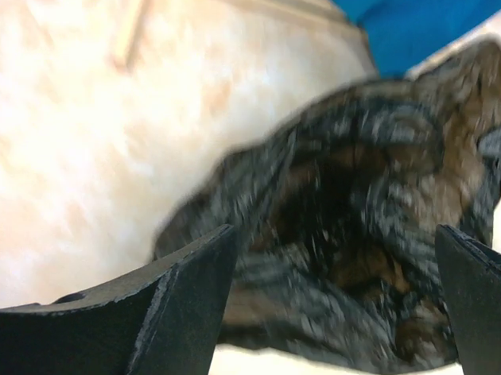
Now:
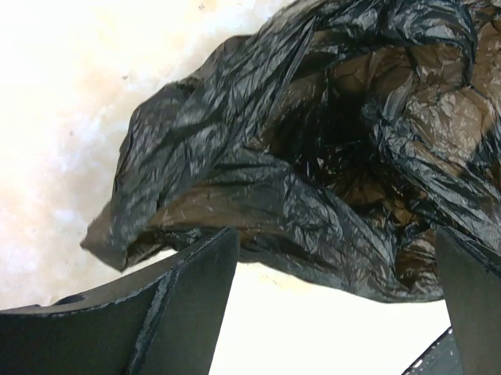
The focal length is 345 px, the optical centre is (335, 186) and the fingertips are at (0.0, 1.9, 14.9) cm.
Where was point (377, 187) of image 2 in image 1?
[379, 255]
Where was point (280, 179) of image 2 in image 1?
[284, 275]
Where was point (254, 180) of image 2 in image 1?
[262, 281]
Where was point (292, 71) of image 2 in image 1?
[285, 171]
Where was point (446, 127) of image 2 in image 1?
[429, 204]
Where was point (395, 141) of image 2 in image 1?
[383, 221]
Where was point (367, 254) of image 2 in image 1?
[368, 335]
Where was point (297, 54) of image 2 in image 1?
[286, 158]
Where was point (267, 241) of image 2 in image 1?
[276, 329]
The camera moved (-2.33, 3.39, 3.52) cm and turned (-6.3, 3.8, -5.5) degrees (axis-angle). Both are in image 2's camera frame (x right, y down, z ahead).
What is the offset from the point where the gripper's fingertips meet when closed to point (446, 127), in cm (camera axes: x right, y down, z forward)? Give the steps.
In image 1: (429, 204)
Lens distortion: small
With the camera's turn undone = (429, 204) rotated by (6.3, -3.8, 5.5) degrees = (404, 174)
Disparity in y = 174 - 127 = 47 px
Pixels from centre = 174 - 186 = -12 px
Depth = (focal length * move down - pixels from centre * move ahead) / disparity = (345 * 3.39 - (-12) * 3.52) / 47 = (1169.55 - (-42.24)) / 47 = 1211.79 / 47 = 25.8 cm
Right of the camera = (x - centre x) * depth / focal length = (446 - 335) * 25.8 / 345 = 8.3 cm
Down from the camera = (y - centre y) * depth / focal length = (127 - 186) * 25.8 / 345 = -4.4 cm
From the fingertips = (right, down, depth) - fingertips = (8.3, -4.4, 25.8) - (0.0, 1.9, 14.9) = (8.3, -6.3, 10.9) cm
Between the fingers? no
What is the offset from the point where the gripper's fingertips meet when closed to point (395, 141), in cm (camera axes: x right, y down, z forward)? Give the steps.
In image 1: (383, 221)
Lens distortion: small
With the camera's turn undone = (383, 221) rotated by (6.3, -3.8, 5.5) degrees = (358, 186)
Disparity in y = 186 - 141 = 45 px
Pixels from centre = 186 - 186 = 0 px
Depth = (focal length * move down - pixels from centre * move ahead) / disparity = (345 * 3.39 - 0 * 3.52) / 45 = (1169.55 - 0) / 45 = 1169.55 / 45 = 26.0 cm
Right of the camera = (x - centre x) * depth / focal length = (395 - 335) * 26.0 / 345 = 4.5 cm
Down from the camera = (y - centre y) * depth / focal length = (141 - 186) * 26.0 / 345 = -3.4 cm
From the fingertips = (right, down, depth) - fingertips = (4.5, -3.4, 26.0) - (0.0, 1.9, 14.9) = (4.5, -5.3, 11.1) cm
Between the fingers? no
